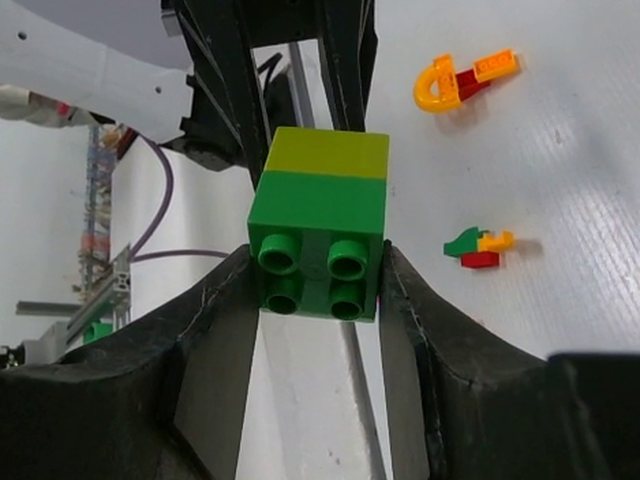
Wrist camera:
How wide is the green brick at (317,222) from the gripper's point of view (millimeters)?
31mm, roughly.
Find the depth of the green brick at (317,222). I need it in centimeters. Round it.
Maybe 12cm.
